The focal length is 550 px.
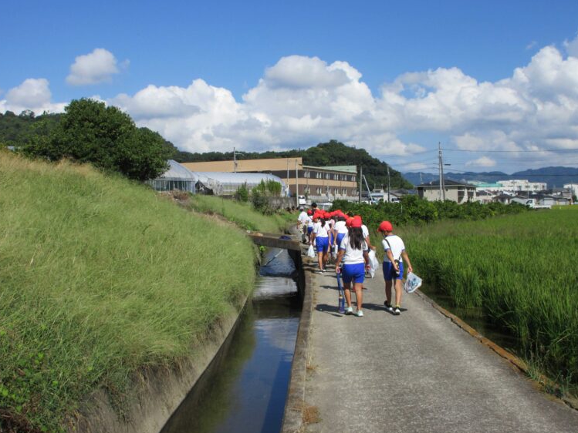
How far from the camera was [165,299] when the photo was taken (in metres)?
7.61

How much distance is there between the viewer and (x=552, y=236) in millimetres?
19231

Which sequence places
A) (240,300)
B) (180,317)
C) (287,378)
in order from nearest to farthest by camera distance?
(180,317), (287,378), (240,300)

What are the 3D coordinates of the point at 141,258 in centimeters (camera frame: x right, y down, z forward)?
(-240, 69, 905)

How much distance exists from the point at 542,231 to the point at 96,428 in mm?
21698

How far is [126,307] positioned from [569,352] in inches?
223

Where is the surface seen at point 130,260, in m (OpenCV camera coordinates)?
(-2.44, 0.68, 8.57)

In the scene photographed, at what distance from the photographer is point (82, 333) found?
5.28m

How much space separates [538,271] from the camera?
37.5 feet

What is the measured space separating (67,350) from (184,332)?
7.78ft

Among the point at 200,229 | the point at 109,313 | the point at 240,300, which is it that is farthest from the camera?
the point at 200,229

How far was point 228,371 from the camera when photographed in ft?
30.2

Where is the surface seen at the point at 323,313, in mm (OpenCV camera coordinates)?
(643, 1808, 10286)

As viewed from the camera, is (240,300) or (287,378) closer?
(287,378)

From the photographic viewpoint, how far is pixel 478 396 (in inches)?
227

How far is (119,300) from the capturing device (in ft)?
21.8

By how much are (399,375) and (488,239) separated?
13.2m

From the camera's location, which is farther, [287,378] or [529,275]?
[529,275]

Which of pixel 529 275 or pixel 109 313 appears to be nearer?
pixel 109 313

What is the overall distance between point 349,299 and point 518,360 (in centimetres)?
358

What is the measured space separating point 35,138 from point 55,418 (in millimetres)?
20288

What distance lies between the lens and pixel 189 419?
7.08 m

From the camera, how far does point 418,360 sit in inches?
279
